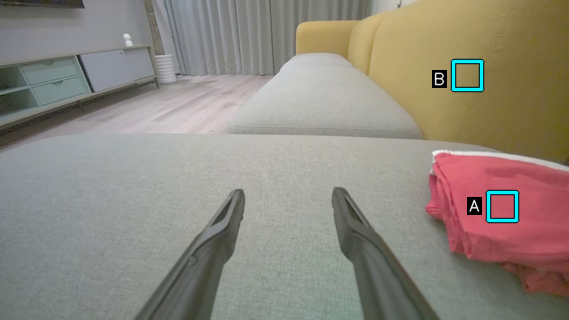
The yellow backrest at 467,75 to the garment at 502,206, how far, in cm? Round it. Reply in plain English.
Somewhere around 45 centimetres.

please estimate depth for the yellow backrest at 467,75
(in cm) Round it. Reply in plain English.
Looks like 46 centimetres.

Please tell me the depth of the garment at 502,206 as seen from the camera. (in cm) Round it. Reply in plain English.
Estimated at 17 centimetres.

